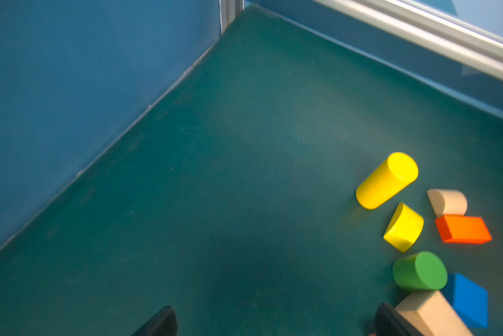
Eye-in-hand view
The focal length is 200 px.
- true width of the yellow-green oblong block at [395, 174]: 28 mm.
- depth to the yellow-green oblong block at [395, 174]: 177 mm.
- spatial distance the lime oblong block at [419, 271] to the yellow-green oblong block at [395, 174]: 79 mm.
